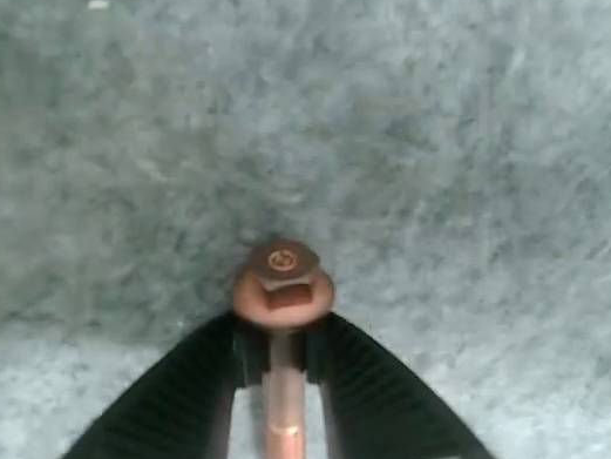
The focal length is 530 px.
Pick the nearer of point (396, 456) and point (370, 211). point (396, 456)
Depth estimate for the copper bolt at (282, 288), please. Use centimeters. 10.9 centimetres
in the picture how much farther away point (547, 410) is than point (95, 288)
Use centimeters. 6.1 centimetres
What is the direct line distance between the copper bolt at (282, 288) and point (396, 456)? Use centimeters. 4.0 centimetres
does point (211, 141) exceed 7 centimetres in distance from the camera yes
Estimate the camera's range to point (97, 203). Use centimeters. 9.8 centimetres
Point (270, 202) is how far from the camera? Use centimeters. 10.7 centimetres
